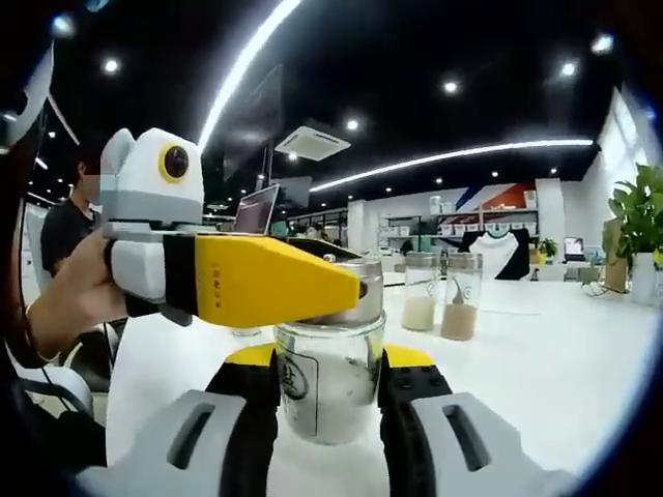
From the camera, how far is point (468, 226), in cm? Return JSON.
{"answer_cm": 424}
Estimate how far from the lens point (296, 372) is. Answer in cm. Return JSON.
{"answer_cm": 8}
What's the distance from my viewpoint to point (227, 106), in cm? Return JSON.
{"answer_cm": 229}
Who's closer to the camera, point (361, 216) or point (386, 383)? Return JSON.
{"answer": "point (386, 383)"}
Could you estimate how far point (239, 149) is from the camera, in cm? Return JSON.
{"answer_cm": 87}
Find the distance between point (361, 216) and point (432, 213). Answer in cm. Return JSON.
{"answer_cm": 189}
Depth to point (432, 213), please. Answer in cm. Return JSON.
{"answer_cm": 493}
